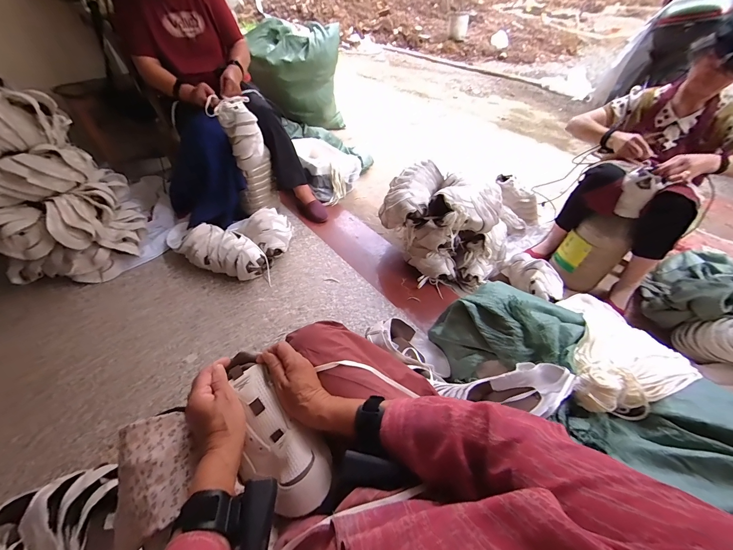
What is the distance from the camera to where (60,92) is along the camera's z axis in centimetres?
126.6

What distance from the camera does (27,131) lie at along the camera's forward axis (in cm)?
94.7

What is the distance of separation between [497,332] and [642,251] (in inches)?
34.82

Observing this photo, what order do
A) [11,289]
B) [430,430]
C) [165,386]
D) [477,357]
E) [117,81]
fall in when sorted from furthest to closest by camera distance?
[117,81]
[11,289]
[165,386]
[477,357]
[430,430]

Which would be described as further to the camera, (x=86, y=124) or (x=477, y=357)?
(x=86, y=124)

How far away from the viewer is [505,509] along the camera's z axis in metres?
0.231

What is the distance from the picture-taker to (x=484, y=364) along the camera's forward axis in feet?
2.586

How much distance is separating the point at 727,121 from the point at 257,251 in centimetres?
172.2

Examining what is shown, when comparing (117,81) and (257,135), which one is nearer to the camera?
(257,135)

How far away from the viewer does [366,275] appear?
125.2cm

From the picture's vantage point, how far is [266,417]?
41.3 centimetres

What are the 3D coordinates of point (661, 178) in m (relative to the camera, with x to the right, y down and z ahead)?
(0.952, -0.311, 0.996)

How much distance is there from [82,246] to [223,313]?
1.750ft

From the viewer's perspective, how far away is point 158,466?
381mm

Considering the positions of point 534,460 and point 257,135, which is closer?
point 534,460

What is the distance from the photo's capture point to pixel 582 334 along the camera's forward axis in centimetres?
77.1

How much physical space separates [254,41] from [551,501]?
2.541 metres

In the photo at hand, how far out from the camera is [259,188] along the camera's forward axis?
4.362 feet

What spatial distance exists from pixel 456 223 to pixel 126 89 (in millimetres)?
1527

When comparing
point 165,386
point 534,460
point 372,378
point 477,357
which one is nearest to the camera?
point 534,460

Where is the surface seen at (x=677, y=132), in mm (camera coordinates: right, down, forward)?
(1204, -552, 1193)

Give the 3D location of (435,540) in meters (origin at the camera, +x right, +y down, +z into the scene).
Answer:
(0.053, 0.205, 0.238)

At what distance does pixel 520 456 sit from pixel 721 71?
1.427m
